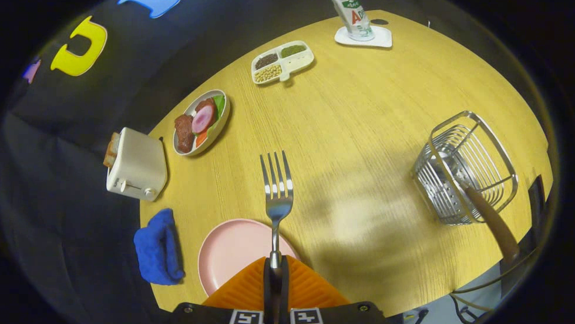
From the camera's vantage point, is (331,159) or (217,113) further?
(217,113)

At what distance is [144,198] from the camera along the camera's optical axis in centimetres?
43.4

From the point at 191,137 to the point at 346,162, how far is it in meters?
0.396

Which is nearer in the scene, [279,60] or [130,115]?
[279,60]

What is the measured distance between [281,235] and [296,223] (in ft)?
0.096

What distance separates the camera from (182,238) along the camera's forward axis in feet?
1.178

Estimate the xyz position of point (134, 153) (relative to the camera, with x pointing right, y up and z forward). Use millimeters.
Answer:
(-405, 41, 398)

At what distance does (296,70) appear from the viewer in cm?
39.5

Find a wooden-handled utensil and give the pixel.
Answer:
(490,217)

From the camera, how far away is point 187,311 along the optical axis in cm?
4.9

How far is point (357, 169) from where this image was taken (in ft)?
0.849

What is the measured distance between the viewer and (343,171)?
0.266 m

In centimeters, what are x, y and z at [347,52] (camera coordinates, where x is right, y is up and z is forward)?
(14.5, 30.4, 37.3)

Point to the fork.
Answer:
[277, 191]

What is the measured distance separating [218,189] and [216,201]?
0.095 ft

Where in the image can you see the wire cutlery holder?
[463, 167]

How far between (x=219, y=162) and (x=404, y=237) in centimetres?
37.3

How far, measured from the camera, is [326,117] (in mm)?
320

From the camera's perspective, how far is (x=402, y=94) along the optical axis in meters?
0.272

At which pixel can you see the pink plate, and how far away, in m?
(231,250), 0.280 m
